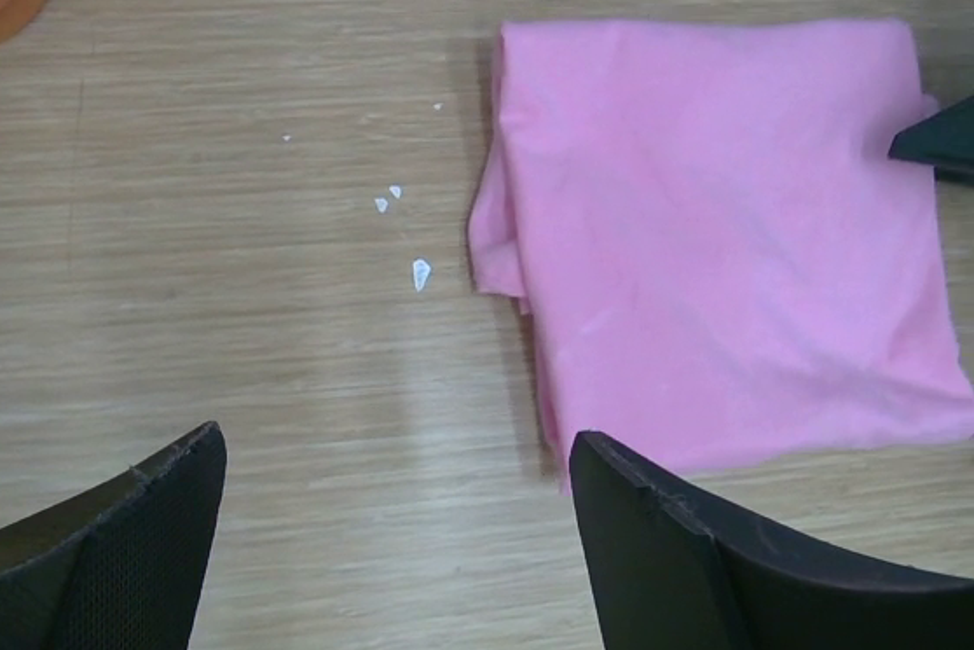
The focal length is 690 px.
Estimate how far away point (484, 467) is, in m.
0.360
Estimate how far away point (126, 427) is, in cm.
34.0
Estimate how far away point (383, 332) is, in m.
0.356
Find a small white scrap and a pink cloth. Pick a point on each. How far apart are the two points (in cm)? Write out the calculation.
Small white scrap: at (423, 269), depth ≈ 35.9 cm
Pink cloth: at (718, 250), depth ≈ 34.8 cm
Gap across the image ≈ 15.0 cm
Depth gap = 35.9 − 34.8 = 1.1 cm
Distance = √(gap across the image² + depth gap²) = √(15.0² + 1.1²) = 15.0 cm
